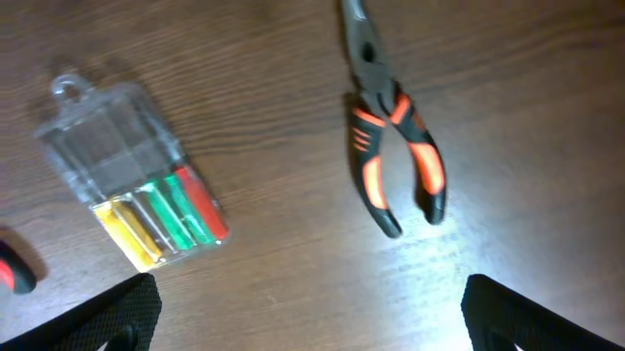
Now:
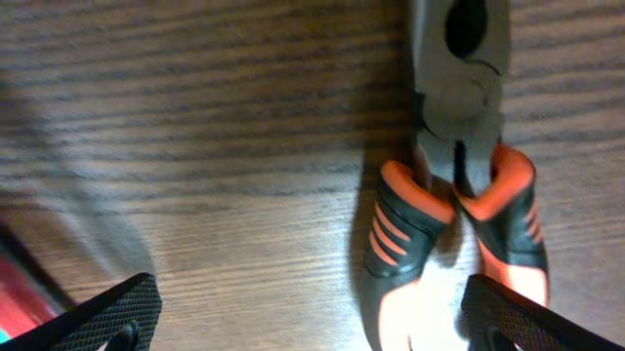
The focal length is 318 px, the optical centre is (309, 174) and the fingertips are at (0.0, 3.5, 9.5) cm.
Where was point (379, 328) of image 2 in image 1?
[367, 188]
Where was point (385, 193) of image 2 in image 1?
[355, 119]
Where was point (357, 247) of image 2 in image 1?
[352, 155]
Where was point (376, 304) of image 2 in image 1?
[363, 174]
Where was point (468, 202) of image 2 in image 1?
[389, 117]
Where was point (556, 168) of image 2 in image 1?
[433, 103]
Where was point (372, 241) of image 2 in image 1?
[356, 145]
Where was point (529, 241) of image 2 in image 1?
[420, 130]
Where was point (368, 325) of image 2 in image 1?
[362, 193]
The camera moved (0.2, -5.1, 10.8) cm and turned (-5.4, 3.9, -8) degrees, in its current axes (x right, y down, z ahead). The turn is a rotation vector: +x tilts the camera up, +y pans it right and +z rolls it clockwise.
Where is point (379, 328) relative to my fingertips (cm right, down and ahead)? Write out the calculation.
Match in image 1: (367, 188)
Lens distortion: small
Without the rotation = (367, 188) rotated by (5.4, -3.9, 8) degrees = (344, 164)
Shift in y = 164 − 328 = -164 px
Pixels from centre = 164 − 174 = -10 px
Depth = (focal length × move down − pixels from centre × move ahead) / shift = (318 × (-5.1) − (-10) × 10.8) / (-164) = (-1621.8 − (-108)) / (-164) = -1513.8 / (-164) = 9.2 cm
Right of the camera = (x − centre x) × depth / focal length = (379 − 309) × 9.2 / 318 = 2.0 cm
Down from the camera = (y − centre y) × depth / focal length = (328 − 174) × 9.2 / 318 = 4.5 cm
From the fingertips = (right, down, depth) − fingertips = (2.0, 4.5, 9.2) − (0.0, 3.5, 9.5) = (2.0, 1.0, -0.3) cm
Between the fingers? maybe
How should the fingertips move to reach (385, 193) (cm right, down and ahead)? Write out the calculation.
Match in image 1: (355, 119)
Lens distortion: small
Without the rotation = (355, 119) rotated by (5.4, -3.9, 8) degrees = (343, 94)
Shift in y = 94 − 193 = -99 px
Pixels from centre = 94 − 174 = -80 px
Depth = (focal length × move down − pixels from centre × move ahead) / shift = (318 × (-5.1) − (-80) × 10.8) / (-99) = (-1621.8 − (-864)) / (-99) = -757.8 / (-99) = 7.7 cm
Right of the camera = (x − centre x) × depth / focal length = (385 − 309) × 7.7 / 318 = 1.8 cm
Down from the camera = (y − centre y) × depth / focal length = (193 − 174) × 7.7 / 318 = 0.5 cm
From the fingertips = (right, down, depth) − fingertips = (1.8, 0.5, 7.7) − (0.0, 3.5, 9.5) = (1.8, -3.0, -1.8) cm
Between the fingers? no
